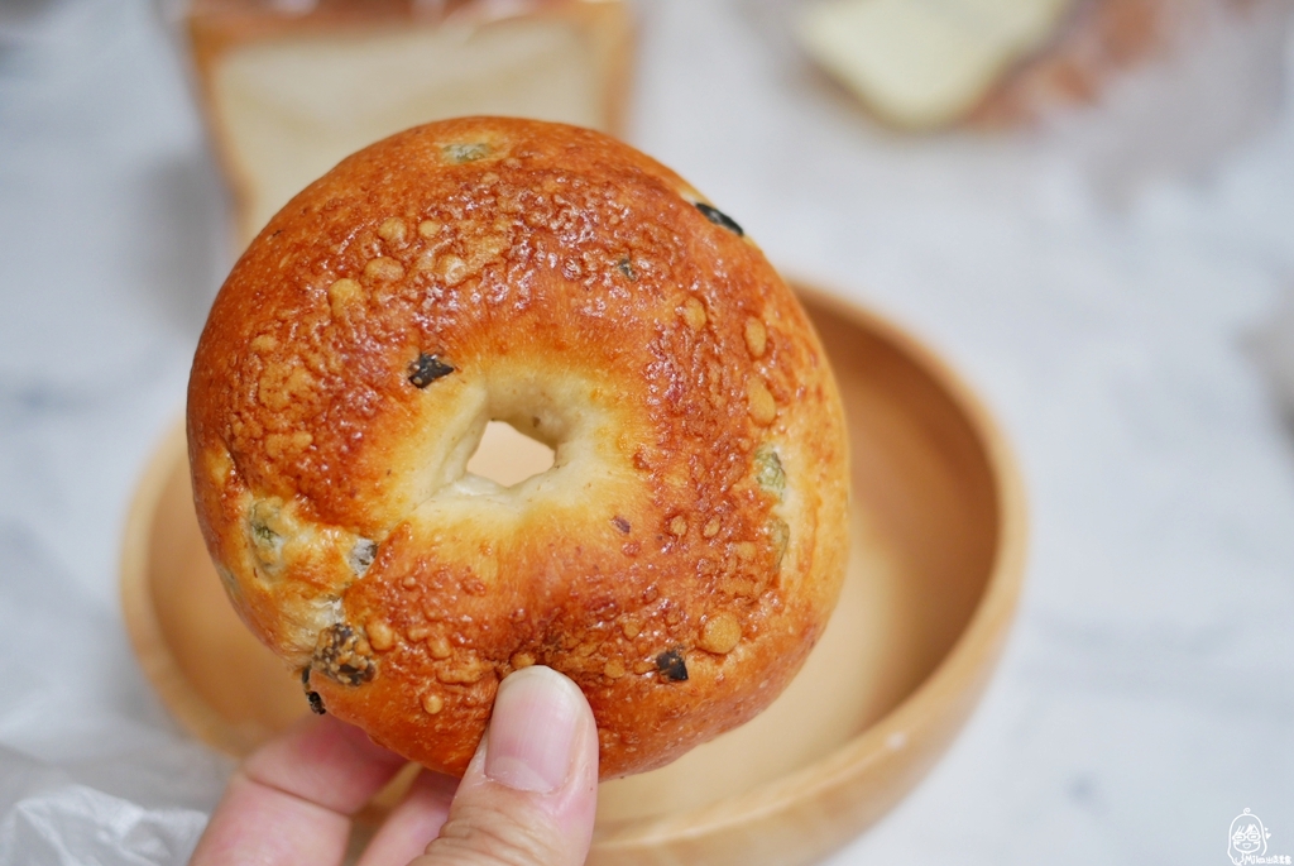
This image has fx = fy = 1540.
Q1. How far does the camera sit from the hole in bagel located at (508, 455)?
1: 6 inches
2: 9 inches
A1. 2

